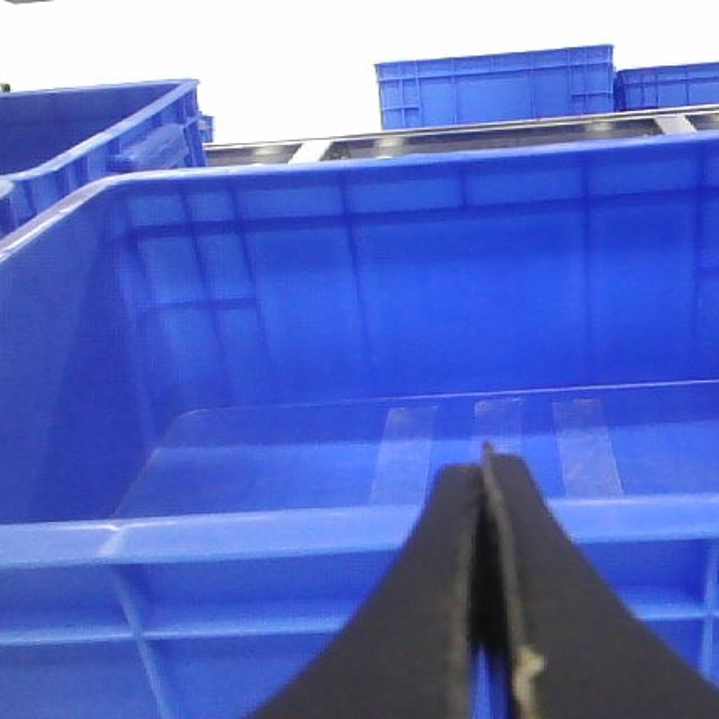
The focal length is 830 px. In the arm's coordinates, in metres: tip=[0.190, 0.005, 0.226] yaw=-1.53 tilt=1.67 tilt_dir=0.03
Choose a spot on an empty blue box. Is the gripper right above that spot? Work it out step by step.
Empty blue box: at (270, 534)
Going straight down, the gripper lands: below the picture
Error right in the picture ≈ -0.053 m
Error up in the picture ≈ 0.068 m
Picture right, in the arm's axes = (cos(yaw), sin(yaw)) = (cos(-1.53), sin(-1.53)) = (0.041, -0.999)
Picture up, in the arm's axes = (-sin(yaw), cos(yaw)) = (0.999, 0.041)
Move = error right × picture right + error up × picture up = -0.053 × (0.041, -0.999) + 0.068 × (0.999, 0.041) = (0.066, 0.056) m
Goal = tip + move = (0.190, 0.005) + (0.066, 0.056) = (0.256, 0.061) m
Distance to move = √(0.066² + 0.056²) = 0.087 m
Lined up (within 0.02 m)? 0.087 ≥ 0.02, so no
